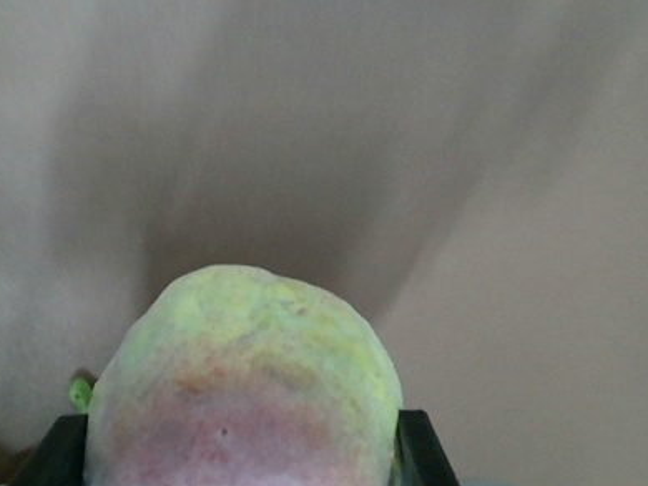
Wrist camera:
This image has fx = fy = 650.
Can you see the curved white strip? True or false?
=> False
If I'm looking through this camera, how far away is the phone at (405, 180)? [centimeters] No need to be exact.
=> Not found
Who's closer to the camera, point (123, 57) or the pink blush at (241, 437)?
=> The pink blush at (241, 437)
